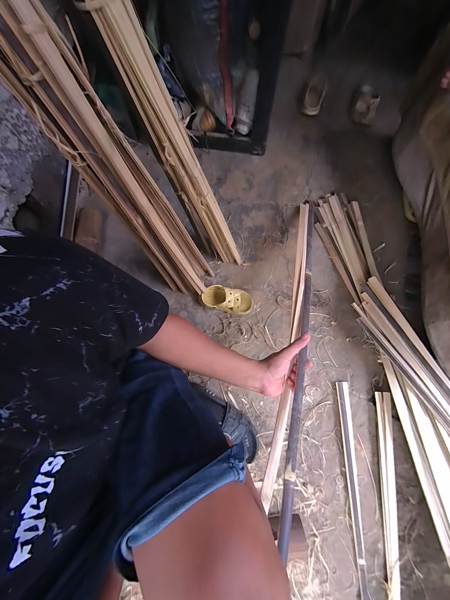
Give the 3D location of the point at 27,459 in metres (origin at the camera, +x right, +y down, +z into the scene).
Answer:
(-0.186, 0.150, 0.200)

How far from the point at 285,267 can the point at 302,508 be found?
0.705 meters

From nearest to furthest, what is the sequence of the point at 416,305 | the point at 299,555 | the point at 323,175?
the point at 299,555, the point at 416,305, the point at 323,175

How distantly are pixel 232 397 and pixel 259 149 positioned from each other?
0.969 meters

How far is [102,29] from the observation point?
266mm

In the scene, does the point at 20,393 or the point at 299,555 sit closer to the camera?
the point at 20,393

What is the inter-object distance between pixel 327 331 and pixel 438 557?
0.644 m

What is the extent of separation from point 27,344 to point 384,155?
126.4 centimetres

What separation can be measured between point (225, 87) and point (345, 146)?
0.567m

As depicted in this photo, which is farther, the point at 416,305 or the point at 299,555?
the point at 416,305

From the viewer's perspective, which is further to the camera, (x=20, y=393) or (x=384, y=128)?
(x=384, y=128)

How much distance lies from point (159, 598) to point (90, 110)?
52.3cm

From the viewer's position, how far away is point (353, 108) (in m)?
0.994

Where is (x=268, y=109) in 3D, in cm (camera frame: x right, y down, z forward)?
(15.4, -67.8, 75.9)

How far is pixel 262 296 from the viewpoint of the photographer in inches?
29.23

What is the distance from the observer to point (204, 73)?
2.506ft

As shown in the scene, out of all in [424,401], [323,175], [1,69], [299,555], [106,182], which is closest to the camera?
[1,69]

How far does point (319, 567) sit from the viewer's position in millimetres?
535

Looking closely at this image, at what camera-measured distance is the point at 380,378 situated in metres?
0.653

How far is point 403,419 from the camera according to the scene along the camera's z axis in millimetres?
611

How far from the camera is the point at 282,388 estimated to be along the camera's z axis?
439 millimetres

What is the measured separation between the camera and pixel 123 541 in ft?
0.710

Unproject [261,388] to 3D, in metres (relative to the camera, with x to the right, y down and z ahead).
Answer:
(0.071, 0.174, 0.416)
